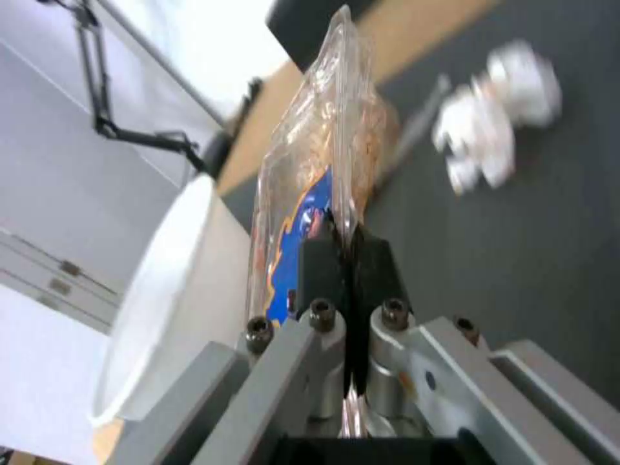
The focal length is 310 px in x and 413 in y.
Question: How far into the scene is the point at (128,174), counting from the camera? A rough figure will do.
Answer: About 111 cm.

Question: How far into the scene is the point at (481,132), counting from the camera? A rough figure will do.
Answer: About 19 cm.

Question: How far into the scene is the point at (407,377), counting from the camera? A rough figure will do.
Answer: About 9 cm.

